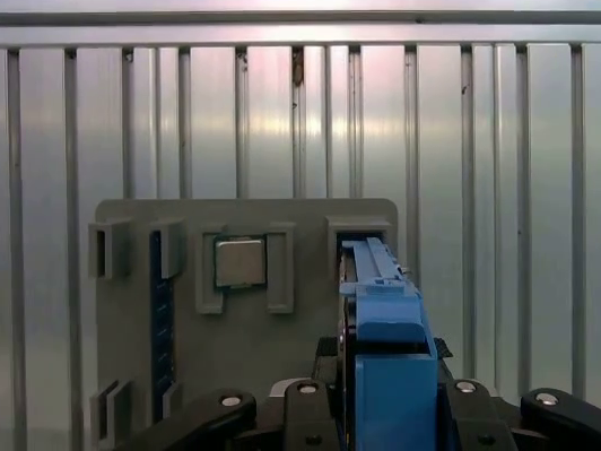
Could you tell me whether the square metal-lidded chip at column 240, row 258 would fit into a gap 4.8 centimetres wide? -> yep
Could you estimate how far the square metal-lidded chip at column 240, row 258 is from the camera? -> around 29.9 centimetres
